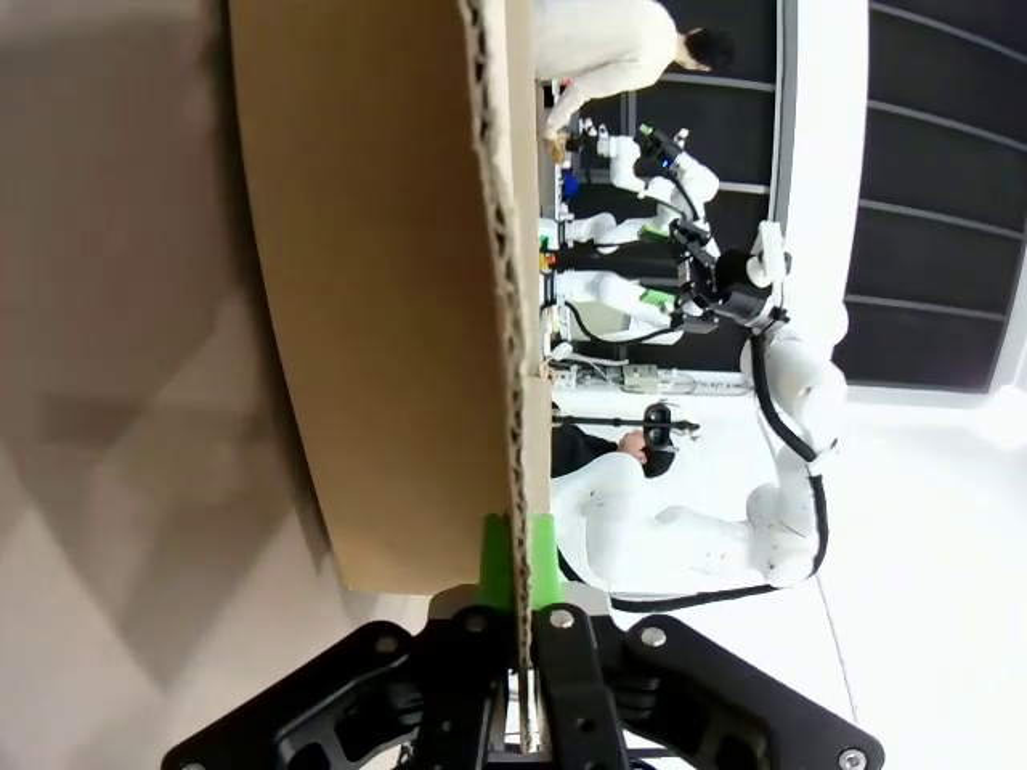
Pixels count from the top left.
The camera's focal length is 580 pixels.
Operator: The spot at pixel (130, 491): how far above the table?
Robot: around 0.0 centimetres
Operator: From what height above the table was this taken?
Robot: around 13.6 centimetres
